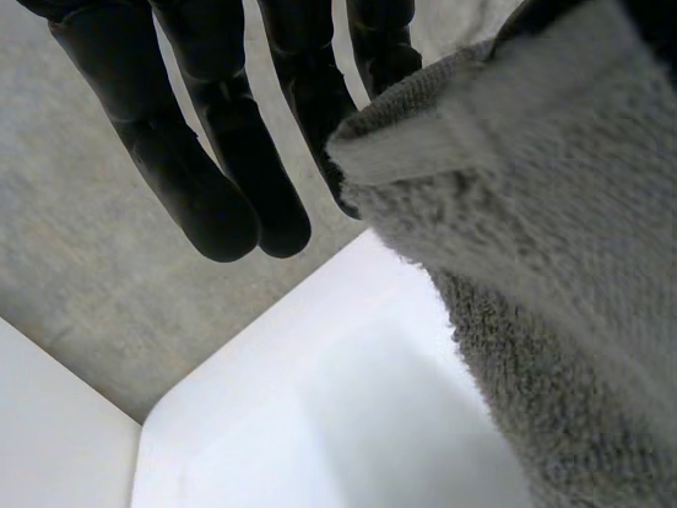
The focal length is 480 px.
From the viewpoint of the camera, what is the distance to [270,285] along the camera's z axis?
24.04 inches

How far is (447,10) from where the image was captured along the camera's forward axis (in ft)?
1.886

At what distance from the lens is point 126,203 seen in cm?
53.8

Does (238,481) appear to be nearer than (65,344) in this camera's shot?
Yes

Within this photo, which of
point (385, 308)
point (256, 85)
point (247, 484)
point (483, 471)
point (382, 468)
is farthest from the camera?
point (256, 85)

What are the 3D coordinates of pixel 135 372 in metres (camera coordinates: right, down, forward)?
(-0.248, 0.145, 0.595)

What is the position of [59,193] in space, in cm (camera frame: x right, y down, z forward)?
(-29.3, -6.4, 51.8)

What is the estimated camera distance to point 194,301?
59.0 cm

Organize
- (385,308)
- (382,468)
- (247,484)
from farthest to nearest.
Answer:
1. (385,308)
2. (247,484)
3. (382,468)

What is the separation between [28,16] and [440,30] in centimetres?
43.4

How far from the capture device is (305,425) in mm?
387

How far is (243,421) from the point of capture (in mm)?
449

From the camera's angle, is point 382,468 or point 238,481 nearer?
point 382,468

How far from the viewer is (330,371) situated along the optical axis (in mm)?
424

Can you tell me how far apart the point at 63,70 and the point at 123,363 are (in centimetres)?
33.0

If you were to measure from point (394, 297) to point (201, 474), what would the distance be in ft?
0.767

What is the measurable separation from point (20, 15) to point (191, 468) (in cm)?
45.3

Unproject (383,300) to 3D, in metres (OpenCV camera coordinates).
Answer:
(0.044, 0.045, 0.464)

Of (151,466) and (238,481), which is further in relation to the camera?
(151,466)

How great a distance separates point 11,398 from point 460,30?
62.4cm

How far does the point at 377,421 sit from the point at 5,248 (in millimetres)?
436

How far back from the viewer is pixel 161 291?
575 mm

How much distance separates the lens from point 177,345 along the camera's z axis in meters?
0.600
